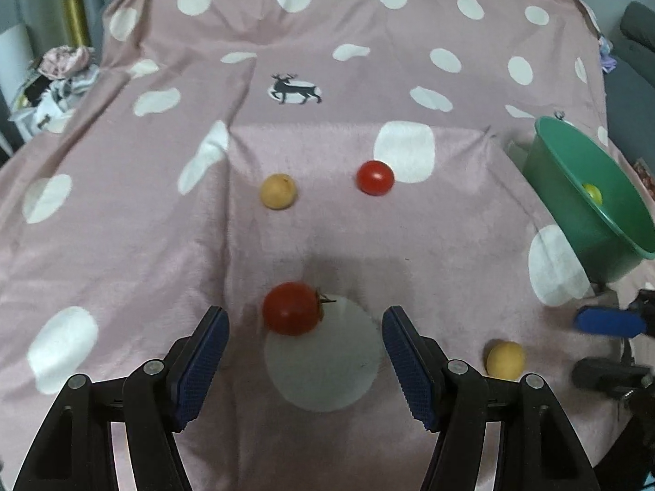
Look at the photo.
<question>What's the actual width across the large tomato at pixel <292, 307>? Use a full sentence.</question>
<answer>The width across the large tomato at pixel <292, 307> works out to 32 mm.</answer>
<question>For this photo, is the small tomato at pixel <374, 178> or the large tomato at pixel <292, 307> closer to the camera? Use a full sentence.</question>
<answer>Of the small tomato at pixel <374, 178> and the large tomato at pixel <292, 307>, the shallower in depth is the large tomato.</answer>
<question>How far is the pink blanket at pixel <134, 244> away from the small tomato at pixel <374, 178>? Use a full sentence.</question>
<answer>Measured point to point, the pink blanket at pixel <134, 244> and the small tomato at pixel <374, 178> are 194 mm apart.</answer>
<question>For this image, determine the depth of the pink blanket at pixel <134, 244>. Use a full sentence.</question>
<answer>Along the camera's viewing axis, the pink blanket at pixel <134, 244> is 187 mm out.</answer>
